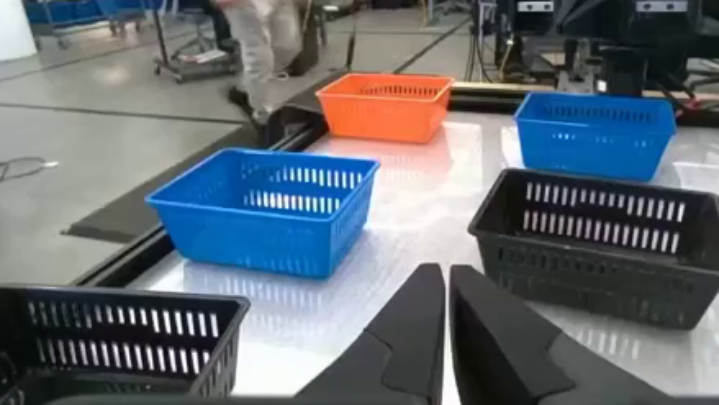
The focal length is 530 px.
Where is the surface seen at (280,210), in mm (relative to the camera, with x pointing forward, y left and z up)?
(586, 84, -9)

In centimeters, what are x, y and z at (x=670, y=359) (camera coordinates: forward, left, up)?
(35.9, -22.0, -11.1)

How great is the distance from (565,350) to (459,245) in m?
0.447

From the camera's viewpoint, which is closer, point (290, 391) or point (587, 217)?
point (290, 391)

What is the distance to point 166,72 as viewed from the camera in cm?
385.0

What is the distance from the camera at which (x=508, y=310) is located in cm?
8.0

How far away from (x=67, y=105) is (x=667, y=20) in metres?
3.566

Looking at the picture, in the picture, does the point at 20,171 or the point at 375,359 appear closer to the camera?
the point at 375,359

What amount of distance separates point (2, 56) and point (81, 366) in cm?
450.0

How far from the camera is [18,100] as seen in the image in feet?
11.392

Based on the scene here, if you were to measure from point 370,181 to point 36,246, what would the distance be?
1.899m

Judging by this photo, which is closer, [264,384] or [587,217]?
[264,384]

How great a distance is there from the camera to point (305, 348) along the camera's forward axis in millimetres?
398

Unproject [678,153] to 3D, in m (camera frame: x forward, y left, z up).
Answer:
(0.662, -0.419, 0.064)

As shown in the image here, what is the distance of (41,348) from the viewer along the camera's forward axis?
38.9cm

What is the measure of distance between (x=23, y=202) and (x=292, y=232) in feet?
7.531

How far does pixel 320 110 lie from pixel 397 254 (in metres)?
0.357

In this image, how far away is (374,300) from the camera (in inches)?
17.47

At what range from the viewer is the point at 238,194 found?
59.6 centimetres

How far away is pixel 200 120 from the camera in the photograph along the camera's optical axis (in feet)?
9.899

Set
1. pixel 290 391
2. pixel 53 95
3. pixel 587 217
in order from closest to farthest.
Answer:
pixel 290 391 < pixel 587 217 < pixel 53 95

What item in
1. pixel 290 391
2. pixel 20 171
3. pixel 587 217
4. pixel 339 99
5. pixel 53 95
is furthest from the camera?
pixel 53 95

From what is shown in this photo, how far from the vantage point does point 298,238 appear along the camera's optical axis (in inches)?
18.04
